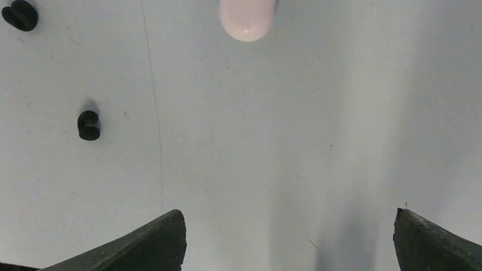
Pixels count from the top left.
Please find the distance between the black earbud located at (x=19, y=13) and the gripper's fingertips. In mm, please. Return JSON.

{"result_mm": 299}

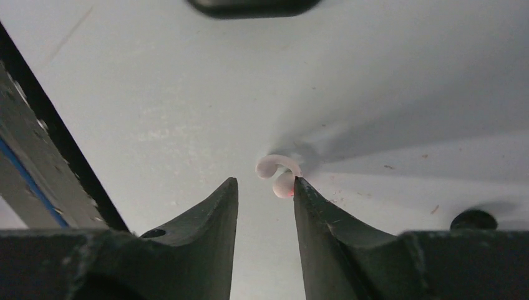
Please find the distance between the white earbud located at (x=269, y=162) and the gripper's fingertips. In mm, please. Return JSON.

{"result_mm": 14}

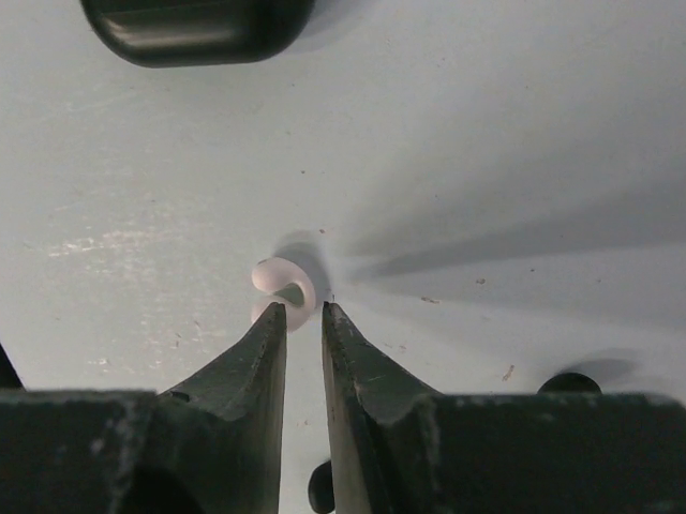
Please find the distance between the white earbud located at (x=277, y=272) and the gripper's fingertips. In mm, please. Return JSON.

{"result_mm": 20}

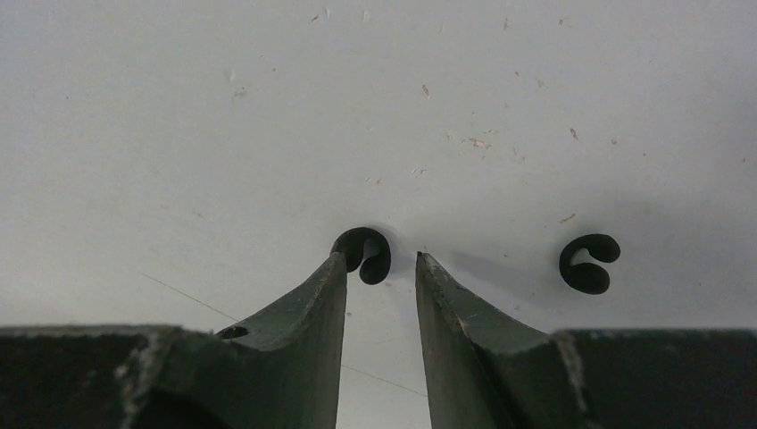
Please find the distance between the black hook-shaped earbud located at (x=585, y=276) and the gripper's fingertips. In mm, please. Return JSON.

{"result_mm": 94}

